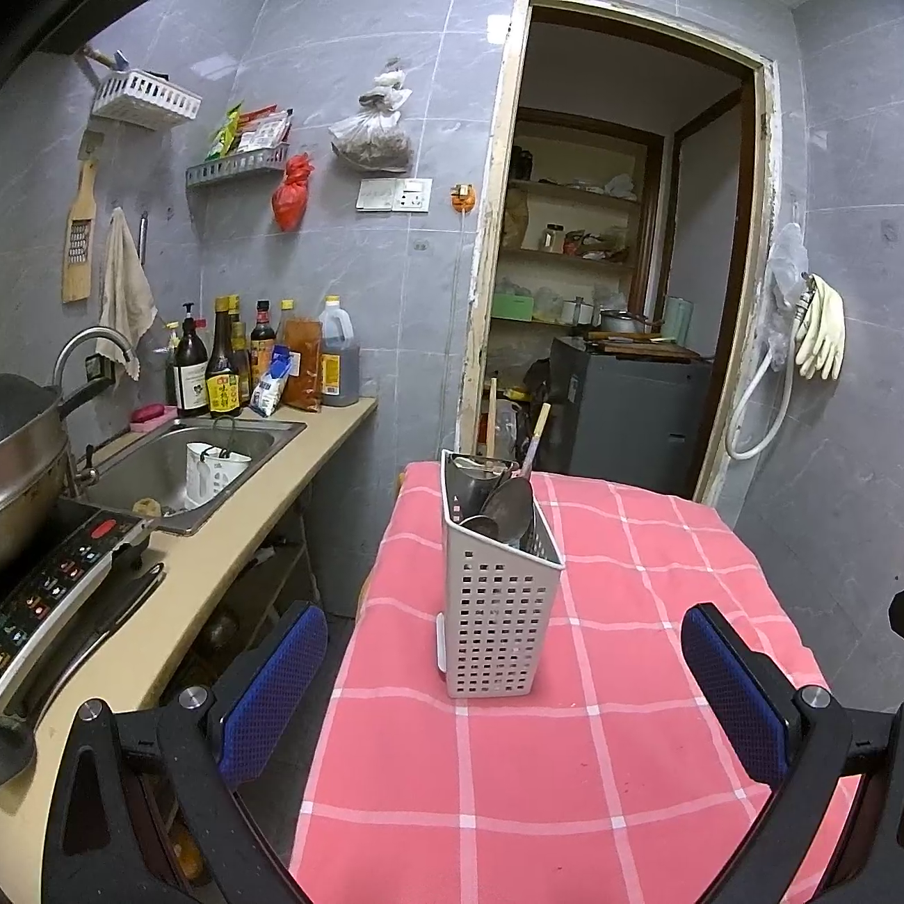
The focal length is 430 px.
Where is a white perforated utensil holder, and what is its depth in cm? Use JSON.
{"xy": [497, 606], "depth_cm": 27.1}
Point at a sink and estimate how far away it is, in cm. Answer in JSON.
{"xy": [164, 466], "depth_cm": 70.3}
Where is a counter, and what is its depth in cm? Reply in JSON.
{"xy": [247, 529], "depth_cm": 46.3}
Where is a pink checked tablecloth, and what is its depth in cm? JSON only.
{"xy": [580, 736], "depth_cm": 29.0}
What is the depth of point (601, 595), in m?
0.449
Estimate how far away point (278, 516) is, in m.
0.522
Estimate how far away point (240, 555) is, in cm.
42.1
